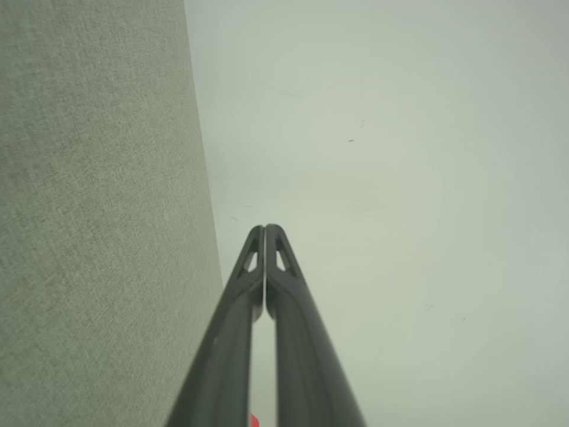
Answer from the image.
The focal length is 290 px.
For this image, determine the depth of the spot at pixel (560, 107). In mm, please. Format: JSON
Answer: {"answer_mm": 447}
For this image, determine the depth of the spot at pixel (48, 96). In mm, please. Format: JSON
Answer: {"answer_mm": 146}
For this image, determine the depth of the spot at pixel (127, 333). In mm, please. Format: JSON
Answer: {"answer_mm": 208}
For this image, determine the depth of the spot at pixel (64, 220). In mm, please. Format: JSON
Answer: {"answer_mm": 157}
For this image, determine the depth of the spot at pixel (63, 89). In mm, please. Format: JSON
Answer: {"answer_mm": 155}
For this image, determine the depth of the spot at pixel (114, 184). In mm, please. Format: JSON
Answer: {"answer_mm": 198}
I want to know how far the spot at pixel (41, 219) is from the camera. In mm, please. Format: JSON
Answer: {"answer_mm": 141}
